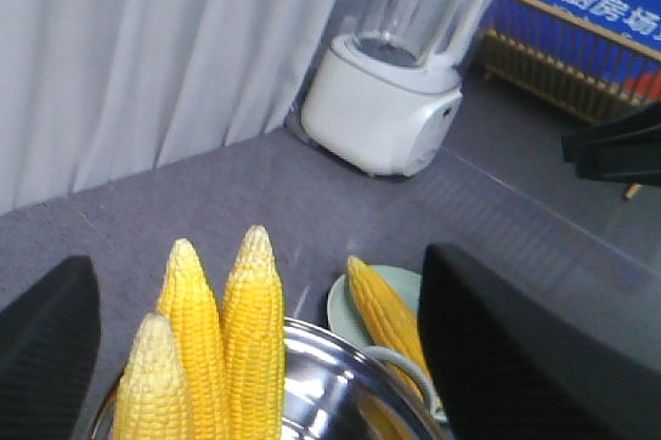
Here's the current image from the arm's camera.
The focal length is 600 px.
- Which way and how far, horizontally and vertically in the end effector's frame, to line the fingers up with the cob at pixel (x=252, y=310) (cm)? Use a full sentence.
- Aligning the claw with the cob at pixel (x=252, y=310) in the gripper frame takes 0.1cm to the left and 18.2cm down.
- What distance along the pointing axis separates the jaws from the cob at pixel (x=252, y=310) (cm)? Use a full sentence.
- Only counting the approach direction, the cob at pixel (x=252, y=310) is forward of the fingertip plane by 23.2cm.
